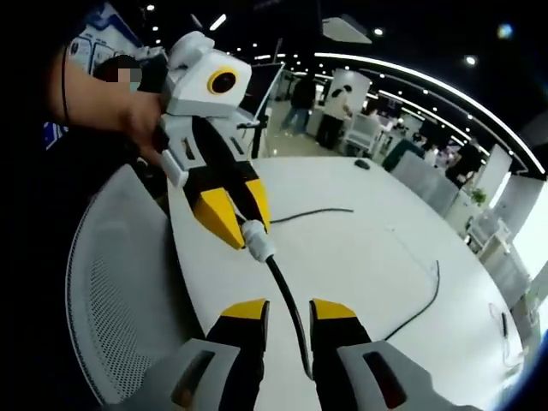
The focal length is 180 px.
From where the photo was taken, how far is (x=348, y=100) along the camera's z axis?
2910 mm

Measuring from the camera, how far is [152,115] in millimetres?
118

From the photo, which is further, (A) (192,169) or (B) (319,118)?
(B) (319,118)

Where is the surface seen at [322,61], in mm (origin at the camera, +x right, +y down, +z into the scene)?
(1247, -4749, 4084)

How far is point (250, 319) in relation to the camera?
76mm

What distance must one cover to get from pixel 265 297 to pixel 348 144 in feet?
11.293

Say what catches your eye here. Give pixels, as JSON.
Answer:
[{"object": "cable", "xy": [279, 279]}]

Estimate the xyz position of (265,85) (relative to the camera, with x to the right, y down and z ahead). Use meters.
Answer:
(-0.063, -0.460, 0.533)

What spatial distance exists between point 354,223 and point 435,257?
0.378 m

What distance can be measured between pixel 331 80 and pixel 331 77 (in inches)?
6.08

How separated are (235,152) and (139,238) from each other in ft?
0.800

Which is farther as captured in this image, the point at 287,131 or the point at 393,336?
the point at 287,131

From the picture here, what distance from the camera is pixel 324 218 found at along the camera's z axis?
49.6 centimetres

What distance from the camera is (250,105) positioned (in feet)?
1.978

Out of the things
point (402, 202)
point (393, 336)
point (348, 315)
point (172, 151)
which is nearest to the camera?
point (348, 315)

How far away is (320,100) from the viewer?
14.313 ft

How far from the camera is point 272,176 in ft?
1.994

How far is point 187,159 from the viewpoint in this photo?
0.379 ft
